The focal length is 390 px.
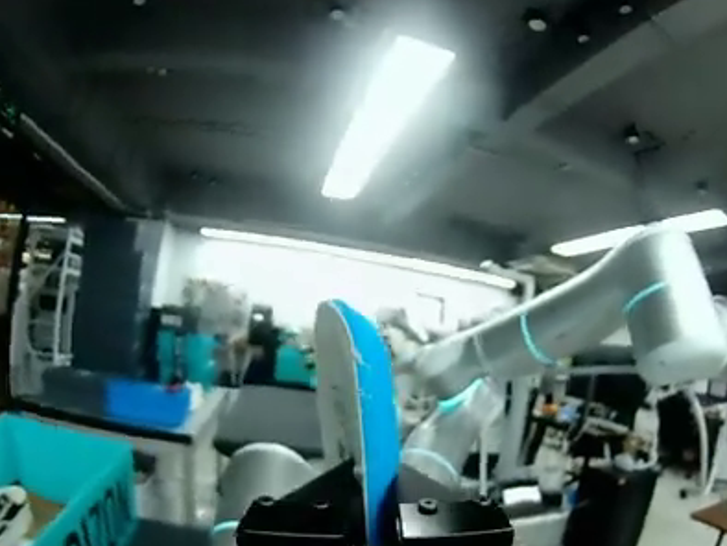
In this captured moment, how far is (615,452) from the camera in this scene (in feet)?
5.905

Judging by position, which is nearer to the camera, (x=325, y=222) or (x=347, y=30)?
(x=347, y=30)

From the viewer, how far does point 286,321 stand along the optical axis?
518.1cm

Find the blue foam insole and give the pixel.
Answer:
(366,425)

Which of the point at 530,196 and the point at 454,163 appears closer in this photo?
the point at 454,163

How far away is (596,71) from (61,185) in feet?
20.210

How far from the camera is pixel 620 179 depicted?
3101 mm

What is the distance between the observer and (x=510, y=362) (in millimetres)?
538

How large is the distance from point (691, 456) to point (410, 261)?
4460mm

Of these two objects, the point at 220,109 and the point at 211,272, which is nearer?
the point at 220,109

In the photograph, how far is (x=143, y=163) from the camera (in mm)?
4520

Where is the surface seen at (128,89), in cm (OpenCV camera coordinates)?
(-226.6, -187.5, 299.9)

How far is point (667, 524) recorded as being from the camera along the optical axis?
5.643 feet

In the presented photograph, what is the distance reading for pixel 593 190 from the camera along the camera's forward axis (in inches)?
139.95

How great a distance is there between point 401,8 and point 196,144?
2.980 metres

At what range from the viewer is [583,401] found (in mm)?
1924

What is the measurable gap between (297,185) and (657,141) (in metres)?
4.113

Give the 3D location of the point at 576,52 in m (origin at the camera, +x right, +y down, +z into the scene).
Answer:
(1.212, -1.345, 1.772)
